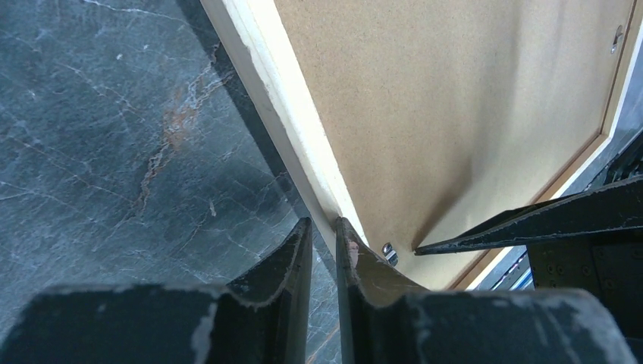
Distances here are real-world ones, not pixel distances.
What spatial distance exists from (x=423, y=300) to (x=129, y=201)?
111mm

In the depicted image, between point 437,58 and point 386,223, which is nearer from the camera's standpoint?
point 437,58

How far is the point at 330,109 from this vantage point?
138mm

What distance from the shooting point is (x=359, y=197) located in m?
0.169

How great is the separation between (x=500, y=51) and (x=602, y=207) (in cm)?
10.5

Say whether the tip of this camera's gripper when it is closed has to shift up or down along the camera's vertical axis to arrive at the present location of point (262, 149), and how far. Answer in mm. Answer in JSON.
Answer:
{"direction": "up", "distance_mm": 33}

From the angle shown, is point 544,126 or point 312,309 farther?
point 544,126

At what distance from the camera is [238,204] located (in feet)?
0.453

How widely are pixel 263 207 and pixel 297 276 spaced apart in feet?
0.223

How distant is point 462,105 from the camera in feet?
0.641

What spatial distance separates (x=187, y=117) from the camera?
0.371 ft

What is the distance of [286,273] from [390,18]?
0.378 ft

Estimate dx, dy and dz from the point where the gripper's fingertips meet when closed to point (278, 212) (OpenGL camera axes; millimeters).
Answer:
(-20, 5, -3)

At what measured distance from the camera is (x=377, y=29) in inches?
5.42

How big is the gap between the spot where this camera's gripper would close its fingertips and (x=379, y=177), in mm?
43

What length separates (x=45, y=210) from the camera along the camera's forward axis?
0.327 feet

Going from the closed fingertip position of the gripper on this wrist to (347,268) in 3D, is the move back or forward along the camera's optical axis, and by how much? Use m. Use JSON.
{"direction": "back", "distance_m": 0.061}

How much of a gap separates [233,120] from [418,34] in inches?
3.76

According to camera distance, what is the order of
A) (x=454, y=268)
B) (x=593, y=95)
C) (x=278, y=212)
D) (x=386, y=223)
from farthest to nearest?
1. (x=593, y=95)
2. (x=454, y=268)
3. (x=386, y=223)
4. (x=278, y=212)

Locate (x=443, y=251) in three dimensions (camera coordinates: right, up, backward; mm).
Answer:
(70, -41, -197)

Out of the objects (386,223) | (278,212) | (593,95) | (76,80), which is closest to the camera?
(76,80)

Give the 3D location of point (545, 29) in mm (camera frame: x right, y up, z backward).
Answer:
(148, 103, -219)

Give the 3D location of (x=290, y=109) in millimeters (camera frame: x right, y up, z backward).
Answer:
(-13, 26, -117)

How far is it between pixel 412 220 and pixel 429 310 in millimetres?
179

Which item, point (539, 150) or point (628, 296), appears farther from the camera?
point (539, 150)

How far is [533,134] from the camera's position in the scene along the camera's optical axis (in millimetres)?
266

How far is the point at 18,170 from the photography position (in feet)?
0.302
